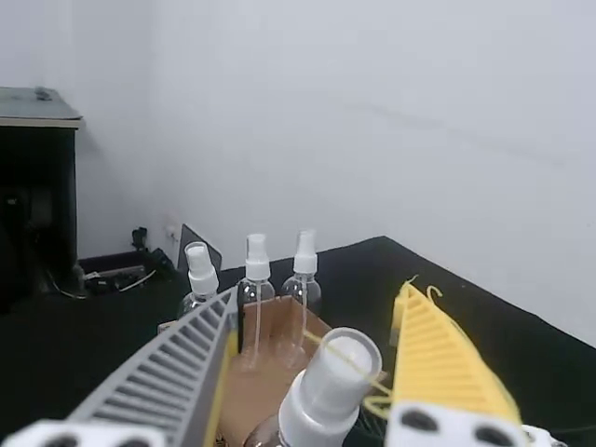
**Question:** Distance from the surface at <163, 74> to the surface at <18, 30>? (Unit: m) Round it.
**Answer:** 0.39m

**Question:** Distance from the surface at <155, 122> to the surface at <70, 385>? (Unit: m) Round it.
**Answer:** 1.05m

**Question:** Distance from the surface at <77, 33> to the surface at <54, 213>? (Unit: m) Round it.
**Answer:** 0.52m

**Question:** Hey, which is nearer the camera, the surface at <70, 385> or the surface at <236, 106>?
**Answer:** the surface at <70, 385>

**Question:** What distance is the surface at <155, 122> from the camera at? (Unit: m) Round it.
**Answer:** 1.31m

